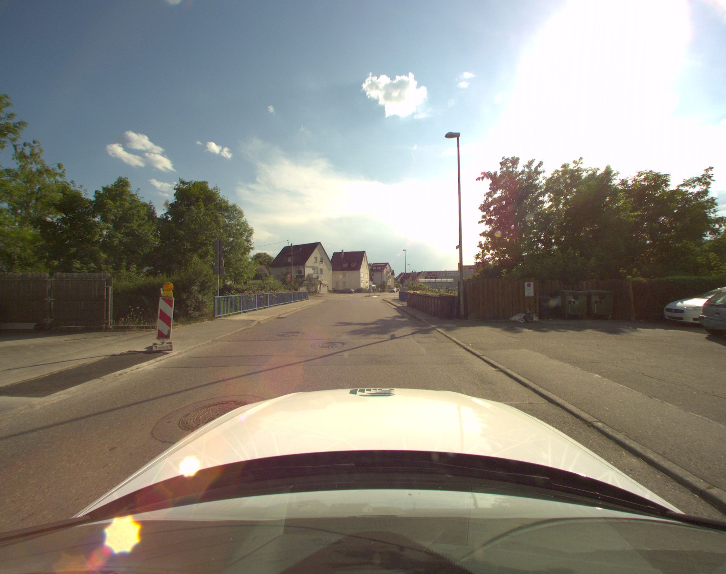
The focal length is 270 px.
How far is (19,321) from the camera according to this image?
9.23m

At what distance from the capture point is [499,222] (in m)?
21.8

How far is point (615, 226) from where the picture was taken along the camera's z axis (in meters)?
17.6

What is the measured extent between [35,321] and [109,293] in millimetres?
2577

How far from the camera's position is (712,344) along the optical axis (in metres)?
7.13

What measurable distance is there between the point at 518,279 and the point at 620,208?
10.8 metres

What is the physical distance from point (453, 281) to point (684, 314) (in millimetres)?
37848

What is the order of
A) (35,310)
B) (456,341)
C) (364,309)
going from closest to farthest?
(456,341), (35,310), (364,309)

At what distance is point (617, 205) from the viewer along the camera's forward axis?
17868 millimetres

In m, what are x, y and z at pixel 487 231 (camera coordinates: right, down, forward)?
(11.68, -5.23, 26.65)

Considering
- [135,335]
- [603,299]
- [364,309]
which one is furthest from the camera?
[364,309]

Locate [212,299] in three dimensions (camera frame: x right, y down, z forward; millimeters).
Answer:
(-7784, 684, 13584)

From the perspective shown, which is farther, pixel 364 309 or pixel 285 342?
pixel 364 309

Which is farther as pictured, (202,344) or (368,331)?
(368,331)

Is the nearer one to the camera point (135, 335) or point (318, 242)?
point (135, 335)

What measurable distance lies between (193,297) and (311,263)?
5099 cm

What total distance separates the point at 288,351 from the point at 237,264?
72.8 ft

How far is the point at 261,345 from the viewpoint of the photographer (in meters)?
7.54

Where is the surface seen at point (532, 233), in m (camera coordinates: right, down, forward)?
(13.54, -4.21, 22.41)

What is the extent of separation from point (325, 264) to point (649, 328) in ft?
200

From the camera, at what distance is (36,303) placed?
929cm

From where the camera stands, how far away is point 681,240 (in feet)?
61.9

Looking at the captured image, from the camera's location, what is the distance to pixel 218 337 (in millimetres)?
8730
